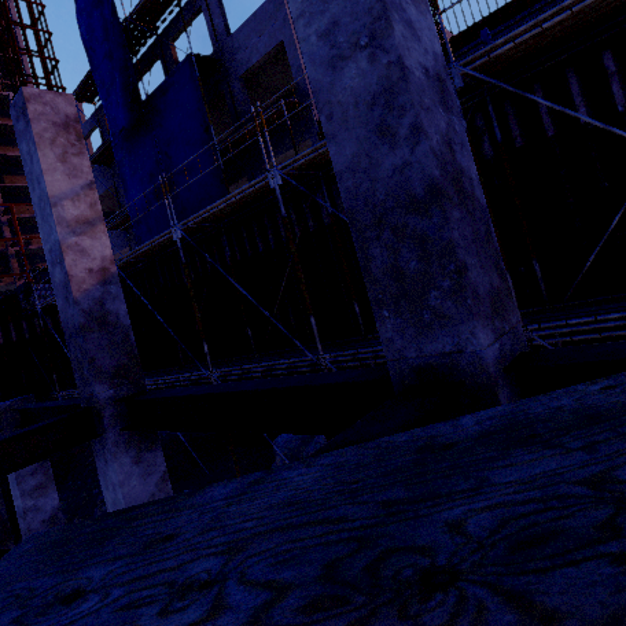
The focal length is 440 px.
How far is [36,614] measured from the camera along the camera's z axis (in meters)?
1.28

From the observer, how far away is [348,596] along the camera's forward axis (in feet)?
3.19

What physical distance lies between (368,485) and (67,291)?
544 centimetres

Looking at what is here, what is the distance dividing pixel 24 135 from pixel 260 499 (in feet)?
20.5

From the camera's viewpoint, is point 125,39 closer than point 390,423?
No

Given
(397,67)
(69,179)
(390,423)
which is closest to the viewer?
(390,423)

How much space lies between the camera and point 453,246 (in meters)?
2.17

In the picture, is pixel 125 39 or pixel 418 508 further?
pixel 125 39

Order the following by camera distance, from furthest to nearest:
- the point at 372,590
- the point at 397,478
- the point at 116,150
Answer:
the point at 116,150, the point at 397,478, the point at 372,590

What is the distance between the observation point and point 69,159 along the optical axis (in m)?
5.78

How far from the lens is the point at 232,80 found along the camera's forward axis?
18.3 metres

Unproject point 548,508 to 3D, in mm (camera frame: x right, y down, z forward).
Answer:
(548, 447, 1045)

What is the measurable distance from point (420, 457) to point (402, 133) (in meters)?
1.59

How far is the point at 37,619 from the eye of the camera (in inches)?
49.3

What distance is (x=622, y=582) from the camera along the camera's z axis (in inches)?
31.0

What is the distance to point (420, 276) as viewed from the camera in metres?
2.34

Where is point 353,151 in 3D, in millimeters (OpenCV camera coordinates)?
(236, -938, 2440)

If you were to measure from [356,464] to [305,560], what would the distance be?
0.50 meters

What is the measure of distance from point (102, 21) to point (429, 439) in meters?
26.2

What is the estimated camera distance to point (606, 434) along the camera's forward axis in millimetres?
1289

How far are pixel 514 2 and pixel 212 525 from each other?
14033mm

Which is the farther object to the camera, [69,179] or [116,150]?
[116,150]

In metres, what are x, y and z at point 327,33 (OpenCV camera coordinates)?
(0.08, -1.62, 2.38)
